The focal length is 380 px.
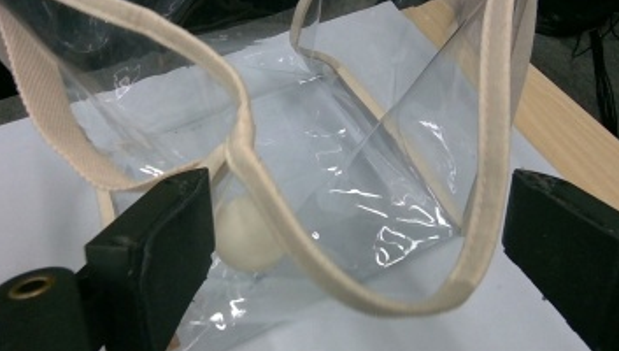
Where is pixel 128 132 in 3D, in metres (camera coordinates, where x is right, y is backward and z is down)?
(-0.164, -0.353, -0.039)

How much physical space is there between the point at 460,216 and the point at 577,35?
55.54 inches

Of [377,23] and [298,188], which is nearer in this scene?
[298,188]

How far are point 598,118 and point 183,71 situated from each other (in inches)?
49.40

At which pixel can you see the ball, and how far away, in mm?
(249, 236), 189 mm

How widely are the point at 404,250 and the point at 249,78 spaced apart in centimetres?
22.2

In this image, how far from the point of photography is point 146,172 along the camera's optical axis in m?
0.330

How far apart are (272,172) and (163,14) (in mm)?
143

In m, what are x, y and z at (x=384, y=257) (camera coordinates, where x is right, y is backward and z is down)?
(0.056, -0.283, 0.061)

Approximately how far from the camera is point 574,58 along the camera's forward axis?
1.249 meters

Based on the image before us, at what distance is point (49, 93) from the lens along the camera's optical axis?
18.8cm

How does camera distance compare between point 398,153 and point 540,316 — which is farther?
point 398,153

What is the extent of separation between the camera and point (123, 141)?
13.68 inches

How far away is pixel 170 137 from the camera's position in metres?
0.350

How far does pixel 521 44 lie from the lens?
0.158 metres

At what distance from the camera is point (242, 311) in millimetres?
268

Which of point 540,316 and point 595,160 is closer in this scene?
point 540,316

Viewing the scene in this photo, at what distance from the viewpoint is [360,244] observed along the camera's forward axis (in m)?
0.289
